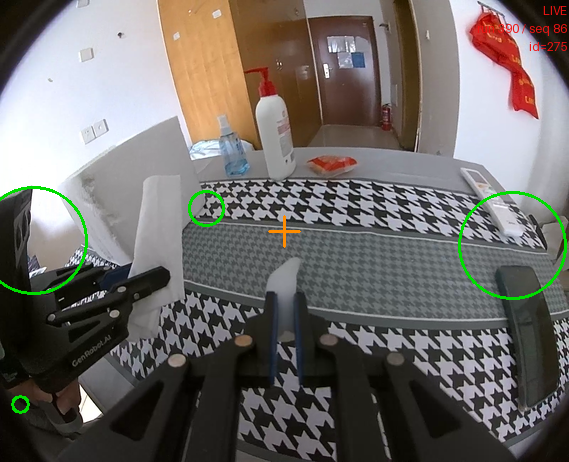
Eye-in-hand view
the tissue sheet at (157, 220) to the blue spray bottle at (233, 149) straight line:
27 centimeters
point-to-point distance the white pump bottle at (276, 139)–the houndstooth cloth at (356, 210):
17 centimeters
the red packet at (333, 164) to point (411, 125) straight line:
255 centimeters
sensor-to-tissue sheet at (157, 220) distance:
16 centimeters
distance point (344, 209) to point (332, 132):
321 centimeters
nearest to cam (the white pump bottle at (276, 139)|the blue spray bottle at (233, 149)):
the white pump bottle
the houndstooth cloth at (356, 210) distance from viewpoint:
28 centimeters
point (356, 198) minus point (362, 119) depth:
-279 centimeters
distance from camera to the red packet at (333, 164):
34 centimeters
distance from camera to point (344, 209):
28 centimeters
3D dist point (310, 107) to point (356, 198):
292 centimeters
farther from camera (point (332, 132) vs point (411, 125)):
point (332, 132)
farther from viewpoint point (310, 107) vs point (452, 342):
point (310, 107)
